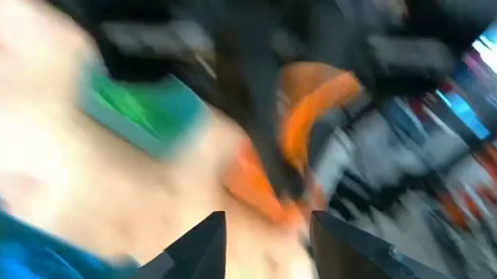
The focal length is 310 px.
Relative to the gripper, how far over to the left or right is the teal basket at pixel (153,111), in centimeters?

left by 13.3 cm

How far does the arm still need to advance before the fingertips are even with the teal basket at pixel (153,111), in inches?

approx. 13.6 in

